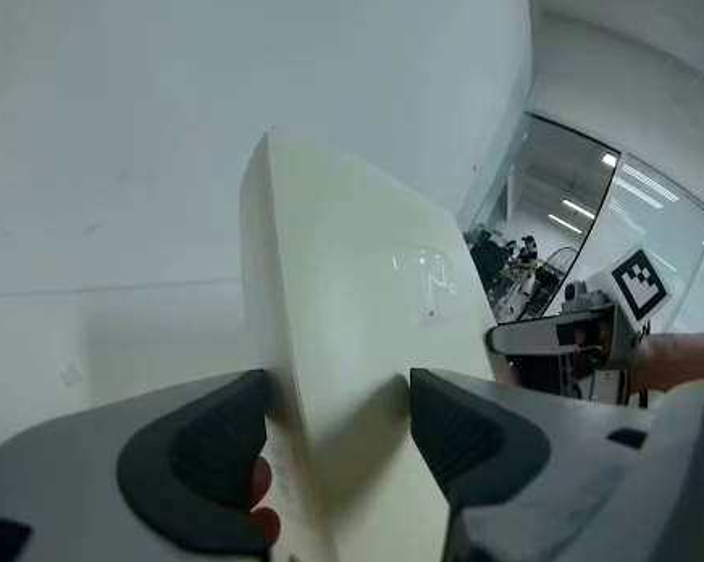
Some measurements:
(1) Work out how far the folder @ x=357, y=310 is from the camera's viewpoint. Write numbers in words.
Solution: Eleven centimetres.
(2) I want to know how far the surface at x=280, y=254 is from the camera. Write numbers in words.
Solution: Nine centimetres.
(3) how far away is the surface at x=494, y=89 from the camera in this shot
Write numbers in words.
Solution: Ninety-three centimetres.
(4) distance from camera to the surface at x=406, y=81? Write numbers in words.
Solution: Fifty-one centimetres.
